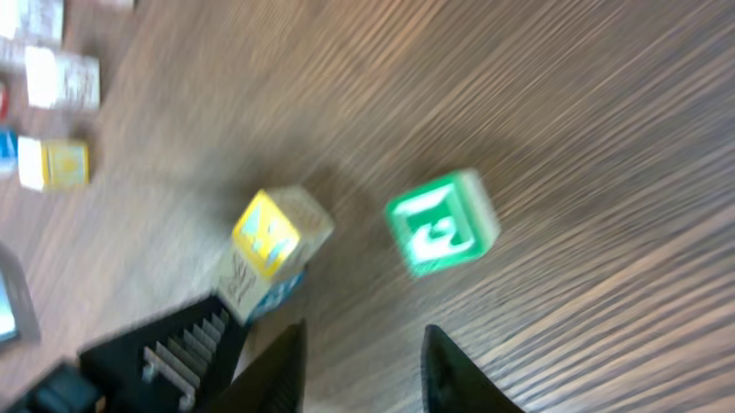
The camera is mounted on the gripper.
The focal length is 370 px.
Query: Up or down relative to the camera picture to get the arm pointing at the green cube @ (442, 221)?
Result: up
Query: What's the left-right separation from the fingertips to the green cube @ (442, 221)? A rough figure will do.
Result: 1 inch right
Query: Horizontal alignment with the yellow cube @ (52, 161) requires moving which way, left or right?
Result: left
Query: how far forward must the claw go to be level with the yellow cube @ (52, 161)
A rough figure will do.
Result: approx. 7 inches
